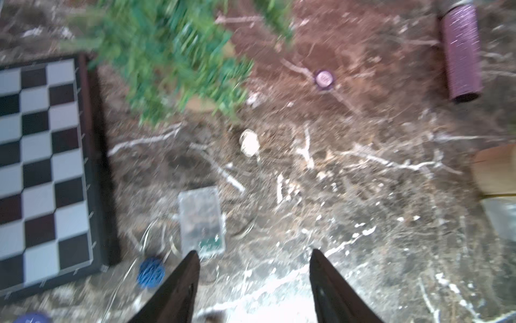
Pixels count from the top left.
**Question:** how wide is the battery box, more than 3 inches? Reply YES or NO.
**Answer:** NO

